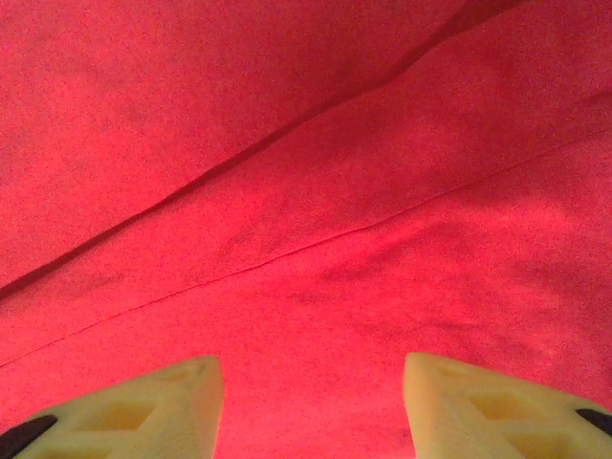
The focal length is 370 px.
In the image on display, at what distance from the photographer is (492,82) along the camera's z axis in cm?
13.0

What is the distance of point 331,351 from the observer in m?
0.16

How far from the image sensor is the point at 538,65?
126 mm

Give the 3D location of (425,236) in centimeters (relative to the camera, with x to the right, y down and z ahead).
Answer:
(4.5, 0.3, 14.5)

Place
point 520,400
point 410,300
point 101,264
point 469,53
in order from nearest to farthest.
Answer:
point 520,400 < point 469,53 < point 410,300 < point 101,264

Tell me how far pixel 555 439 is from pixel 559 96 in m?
0.11

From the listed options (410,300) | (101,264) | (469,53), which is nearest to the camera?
(469,53)

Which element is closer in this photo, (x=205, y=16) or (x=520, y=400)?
(x=520, y=400)

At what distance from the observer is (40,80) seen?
0.562 ft

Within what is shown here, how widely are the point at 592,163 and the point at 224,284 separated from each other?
0.15 m

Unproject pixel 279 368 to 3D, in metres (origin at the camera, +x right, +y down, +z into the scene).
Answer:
(-0.013, 0.064, 0.171)

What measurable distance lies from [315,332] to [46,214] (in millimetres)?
145

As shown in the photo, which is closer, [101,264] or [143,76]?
[143,76]

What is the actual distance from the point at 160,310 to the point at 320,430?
95 millimetres

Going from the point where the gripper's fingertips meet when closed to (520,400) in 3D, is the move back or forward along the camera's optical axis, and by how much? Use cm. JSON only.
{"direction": "back", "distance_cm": 2.4}

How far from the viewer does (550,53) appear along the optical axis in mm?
124

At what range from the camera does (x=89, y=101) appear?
0.549 ft

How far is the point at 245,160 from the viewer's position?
0.511 ft

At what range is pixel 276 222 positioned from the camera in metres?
0.16

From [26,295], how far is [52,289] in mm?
18

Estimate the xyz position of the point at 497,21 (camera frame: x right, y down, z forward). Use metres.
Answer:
(0.064, -0.071, 0.126)

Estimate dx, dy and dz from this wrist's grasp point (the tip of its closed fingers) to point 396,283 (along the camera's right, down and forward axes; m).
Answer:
(0.034, -0.014, 0.058)

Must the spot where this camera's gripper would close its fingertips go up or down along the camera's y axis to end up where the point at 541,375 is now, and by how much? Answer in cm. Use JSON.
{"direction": "down", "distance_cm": 2.1}

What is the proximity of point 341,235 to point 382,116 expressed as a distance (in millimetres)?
49

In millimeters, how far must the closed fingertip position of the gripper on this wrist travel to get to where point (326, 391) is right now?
84

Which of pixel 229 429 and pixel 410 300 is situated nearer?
pixel 410 300

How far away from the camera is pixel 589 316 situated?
0.449ft
